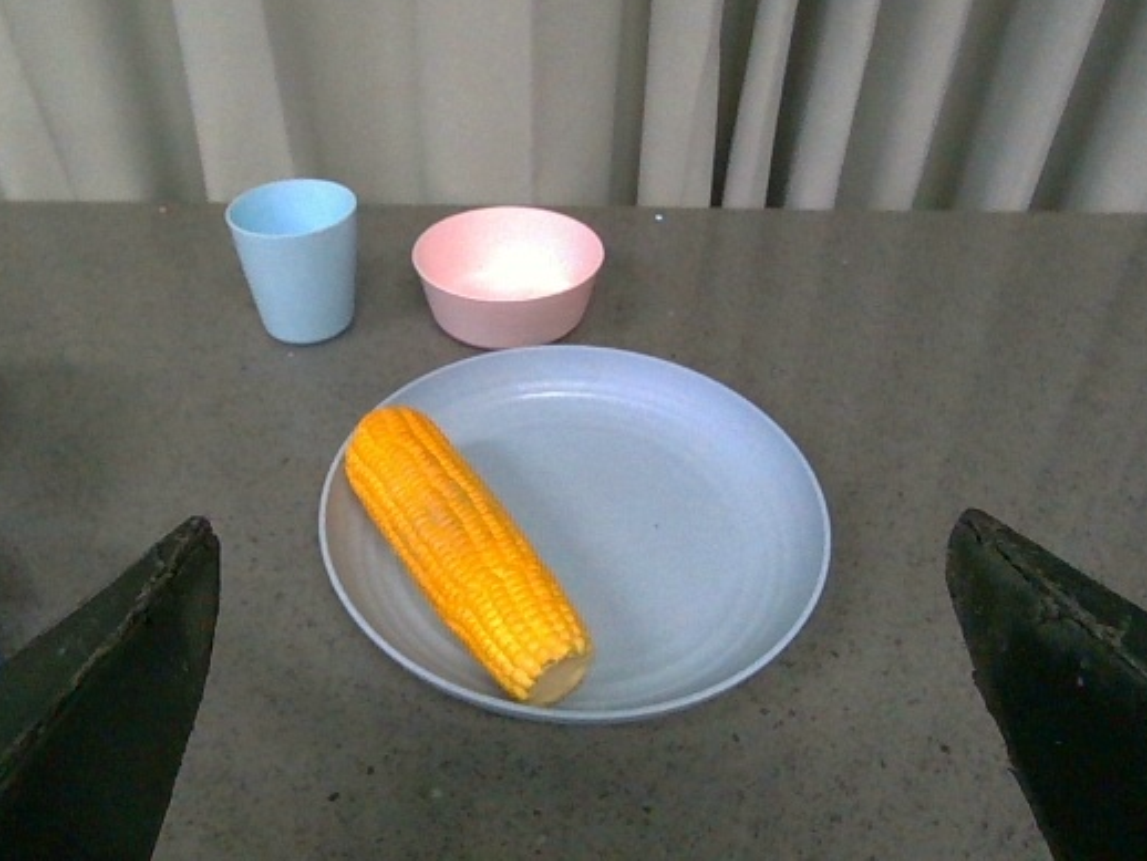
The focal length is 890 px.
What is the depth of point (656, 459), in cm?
45.3
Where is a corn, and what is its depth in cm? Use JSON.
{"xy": [459, 545], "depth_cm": 34.5}
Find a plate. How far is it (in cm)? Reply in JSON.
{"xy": [672, 507], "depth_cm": 42.5}
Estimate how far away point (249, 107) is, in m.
0.665
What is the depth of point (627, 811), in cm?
30.7
